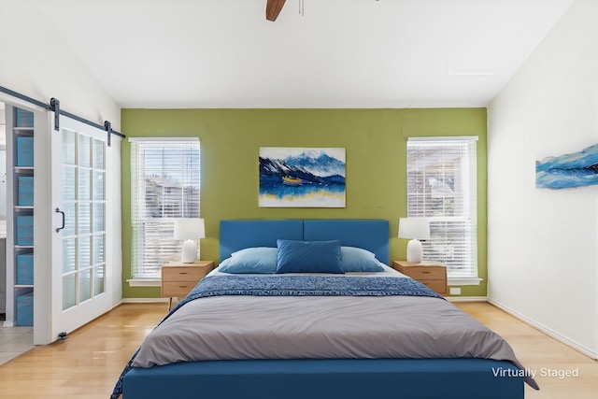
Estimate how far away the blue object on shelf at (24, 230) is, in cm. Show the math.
Edges: (24, 215), (24, 245)
True size ≈ 29.7 cm
Size in the image = 245 − 215 = 30 px
Focal length ≈ 410 px
Distance from the camera = focal length × true size / size in the image = 410 × 29.7 / 30 = 405.9 cm
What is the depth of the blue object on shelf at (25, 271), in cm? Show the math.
Edges: (25, 254), (25, 284)
True size ≈ 29.9 cm
Size in the image = 284 − 254 = 30 px
Distance from the camera = focal length × true size / size in the image = 410 × 29.9 / 30 = 408.6 cm
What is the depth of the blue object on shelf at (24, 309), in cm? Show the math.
Edges: (26, 293), (26, 326)
True size ≈ 32.5 cm
Size in the image = 326 − 293 = 33 px
Distance from the camera = focal length × true size / size in the image = 410 × 32.5 / 33 = 403.8 cm
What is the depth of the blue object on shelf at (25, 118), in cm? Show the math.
Edges: (20, 108), (20, 127)
True size ≈ 18.8 cm
Size in the image = 127 − 108 = 19 px
Distance from the camera = focal length × true size / size in the image = 410 × 18.8 / 19 = 405.7 cm
